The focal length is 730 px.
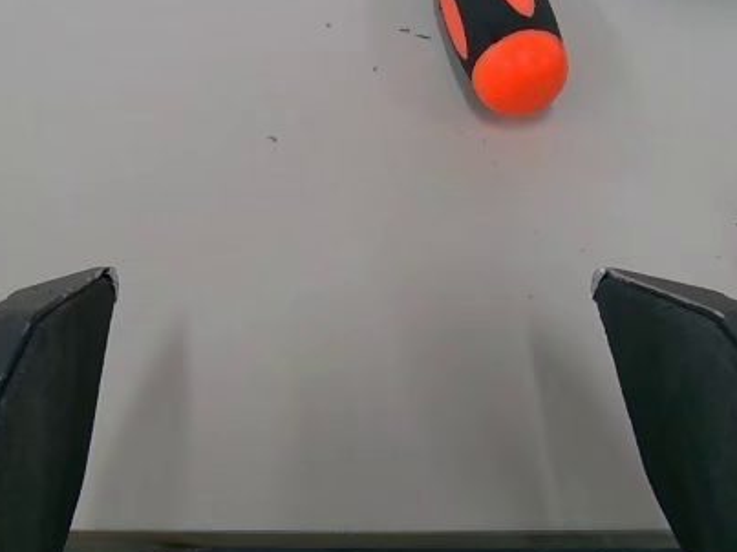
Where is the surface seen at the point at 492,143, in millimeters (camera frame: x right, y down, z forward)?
(29, -31, 172)

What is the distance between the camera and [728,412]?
0.076 m

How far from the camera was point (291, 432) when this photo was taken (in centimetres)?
13.8

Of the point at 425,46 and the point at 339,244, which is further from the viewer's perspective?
the point at 425,46

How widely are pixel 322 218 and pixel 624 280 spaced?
0.254ft

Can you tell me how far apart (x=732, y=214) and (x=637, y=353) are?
0.285 feet

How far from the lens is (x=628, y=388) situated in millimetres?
98

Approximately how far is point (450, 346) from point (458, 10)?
0.273ft

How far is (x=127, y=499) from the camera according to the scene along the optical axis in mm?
130

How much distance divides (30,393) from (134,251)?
0.289 ft

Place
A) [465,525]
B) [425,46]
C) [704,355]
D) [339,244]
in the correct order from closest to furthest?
[704,355], [465,525], [339,244], [425,46]

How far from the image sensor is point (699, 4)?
0.198 meters

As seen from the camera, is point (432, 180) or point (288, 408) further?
point (432, 180)

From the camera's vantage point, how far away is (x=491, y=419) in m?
0.141

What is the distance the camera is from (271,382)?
0.466 ft

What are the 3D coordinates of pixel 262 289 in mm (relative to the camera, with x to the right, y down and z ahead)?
(-22, 3, 151)

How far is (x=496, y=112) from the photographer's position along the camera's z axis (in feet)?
0.576

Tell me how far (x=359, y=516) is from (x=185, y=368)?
0.044 meters

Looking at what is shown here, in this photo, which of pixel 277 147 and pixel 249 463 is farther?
pixel 277 147

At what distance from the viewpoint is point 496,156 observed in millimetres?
170

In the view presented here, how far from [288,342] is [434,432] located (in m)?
0.034

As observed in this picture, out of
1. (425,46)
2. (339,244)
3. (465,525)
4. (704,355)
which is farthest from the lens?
(425,46)

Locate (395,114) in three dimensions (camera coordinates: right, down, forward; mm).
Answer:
(6, -39, 175)
